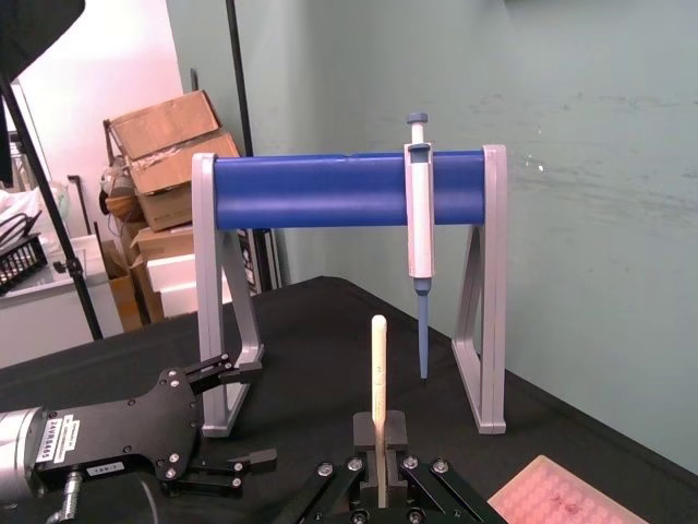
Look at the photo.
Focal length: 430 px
**Question:** Ranking point column 321, row 406 and point column 119, row 215 by distance from the camera, which comes out farther?
**Answer:** point column 119, row 215

**Question:** Ranking point column 141, row 265 and point column 586, row 400 by distance from the camera, which comes out farther?
**Answer:** point column 141, row 265

**Question:** Ranking point column 580, row 289 and point column 396, row 99 by distance from the camera, which comes out farther?
**Answer:** point column 396, row 99

**Question:** What's the distance to point column 400, row 354 from the camera position?
**Answer:** 57.6 centimetres

**Question:** Using depth, how far is point column 119, row 215 from point column 586, row 400?
**Answer:** 194.7 centimetres

**Question:** Between point column 141, row 265 and point column 580, row 289, what's the distance?
**Answer:** 150.1 centimetres

